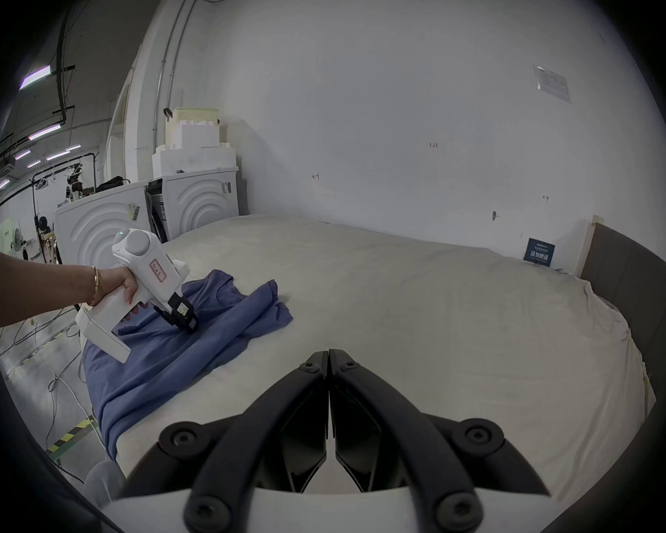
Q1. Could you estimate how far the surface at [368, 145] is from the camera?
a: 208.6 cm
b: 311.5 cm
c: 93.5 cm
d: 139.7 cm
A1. c

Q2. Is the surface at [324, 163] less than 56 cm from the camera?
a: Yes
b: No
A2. b

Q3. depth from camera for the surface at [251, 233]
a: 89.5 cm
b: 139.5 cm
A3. a

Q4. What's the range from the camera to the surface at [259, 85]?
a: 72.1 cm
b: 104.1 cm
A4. b

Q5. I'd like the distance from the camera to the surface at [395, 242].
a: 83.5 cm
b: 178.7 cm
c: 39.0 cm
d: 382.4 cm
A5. a

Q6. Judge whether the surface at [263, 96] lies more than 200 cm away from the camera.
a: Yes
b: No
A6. b

